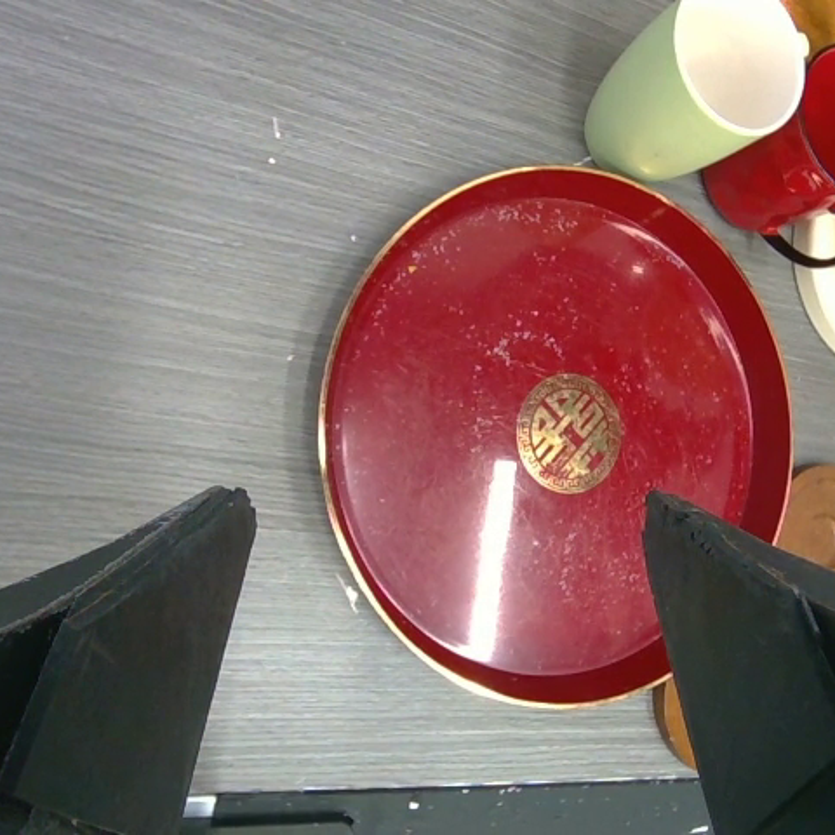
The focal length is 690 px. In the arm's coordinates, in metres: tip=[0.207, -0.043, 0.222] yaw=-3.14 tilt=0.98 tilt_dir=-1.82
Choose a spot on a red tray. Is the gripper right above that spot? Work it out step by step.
Red tray: at (555, 352)
Spot straight below the gripper: (301, 479)
Offset right in the image ≈ 0.145 m
Offset up in the image ≈ 0.074 m
Image right, in the arm's axes = (cos(yaw), sin(yaw)) = (cos(-3.14), sin(-3.14)) = (-1.000, -0.002)
Image up, in the arm's axes = (-sin(yaw), cos(yaw)) = (0.002, -1.000)
Move = offset right · image right + offset up · image up = 0.145 · (-1.000, -0.002) + 0.074 · (0.002, -1.000) = (-0.145, -0.074) m
Goal = tip + move = (0.207, -0.043) + (-0.145, -0.074) = (0.062, -0.117) m
Distance to move = √((-0.145)² + (-0.074)²) = 0.163 m
Lined up (within 0.02 m)? 0.163 ≥ 0.02, so no
